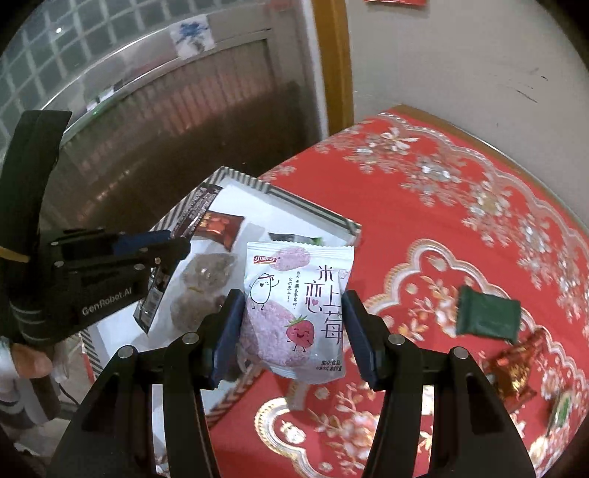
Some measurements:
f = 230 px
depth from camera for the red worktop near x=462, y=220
Approximately 24.4 centimeters.

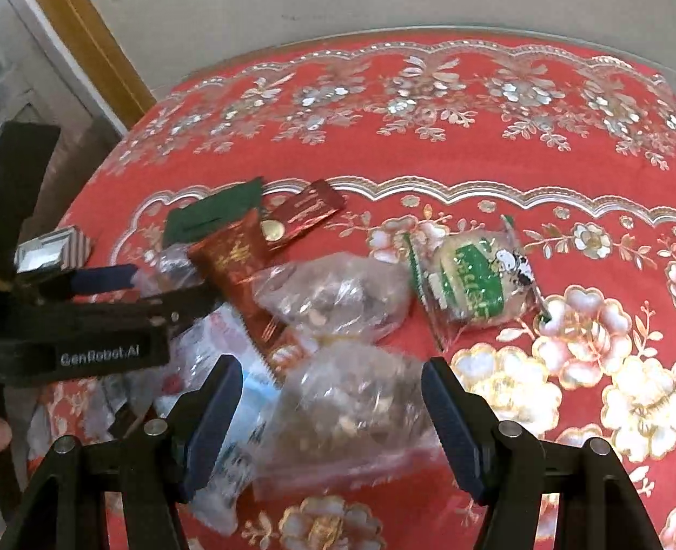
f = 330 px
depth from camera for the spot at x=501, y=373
Approximately 14.3 centimeters.

